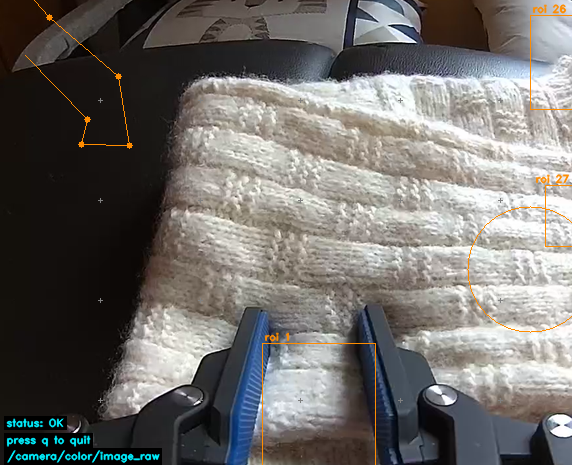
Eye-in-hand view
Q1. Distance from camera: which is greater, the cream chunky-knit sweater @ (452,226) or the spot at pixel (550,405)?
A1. the cream chunky-knit sweater @ (452,226)

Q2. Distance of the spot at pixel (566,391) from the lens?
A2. ~8.6 cm

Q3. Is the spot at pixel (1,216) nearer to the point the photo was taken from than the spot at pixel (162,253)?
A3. no

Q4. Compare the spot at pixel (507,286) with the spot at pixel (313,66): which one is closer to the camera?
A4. the spot at pixel (507,286)

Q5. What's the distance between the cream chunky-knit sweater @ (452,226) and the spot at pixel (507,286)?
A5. ~2.8 cm

